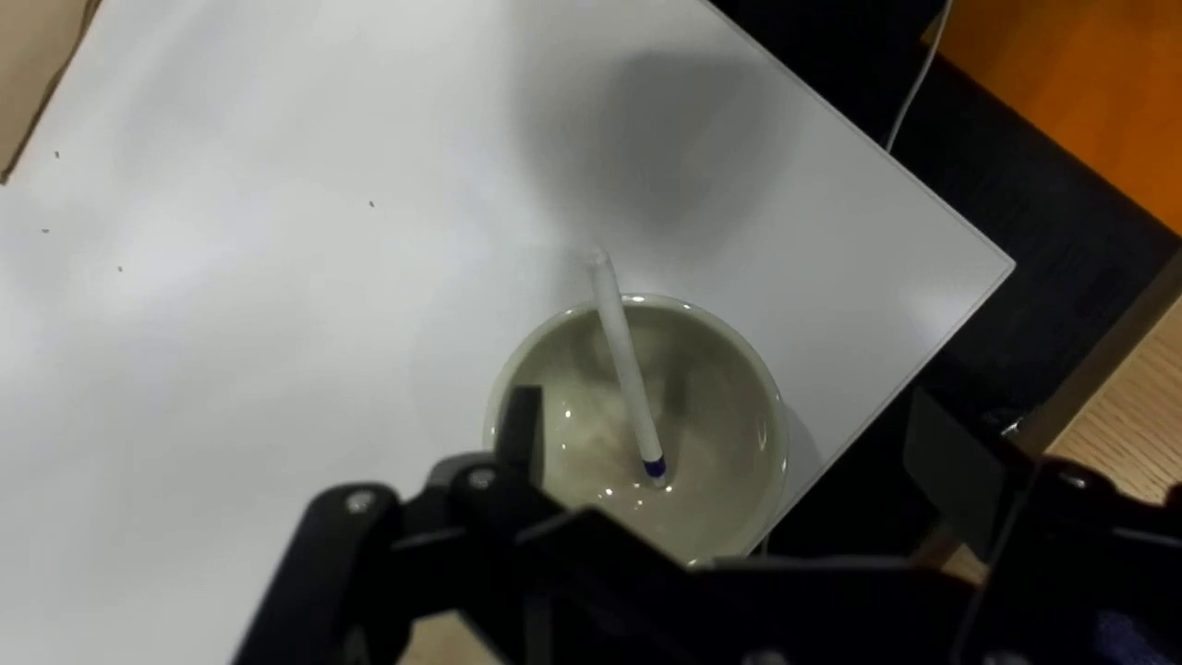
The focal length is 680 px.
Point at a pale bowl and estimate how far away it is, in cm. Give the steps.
Location: (720, 417)
Opposite edges: (518, 348), (784, 483)
Size in pixels = sqrt((784 - 518)**2 + (483 - 348)**2) = 298 px
Actual size ~ 13.3 cm
Depth = focal length * actual size / size in pixels = 680 * 13.3 / 298 = 30.3 cm
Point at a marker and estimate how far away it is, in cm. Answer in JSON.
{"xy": [628, 369], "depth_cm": 30.4}
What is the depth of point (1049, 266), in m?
1.041
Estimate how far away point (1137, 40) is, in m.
1.008
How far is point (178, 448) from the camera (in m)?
0.366
